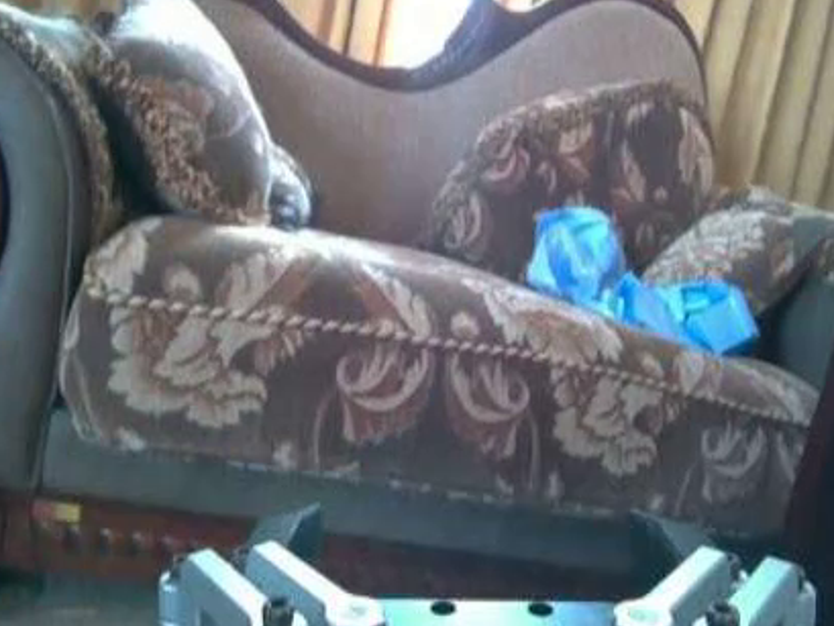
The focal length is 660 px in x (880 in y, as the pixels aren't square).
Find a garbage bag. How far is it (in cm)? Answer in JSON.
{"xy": [616, 284], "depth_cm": 142.3}
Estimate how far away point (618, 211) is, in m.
1.677
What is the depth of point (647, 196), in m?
1.712
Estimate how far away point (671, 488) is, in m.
1.056
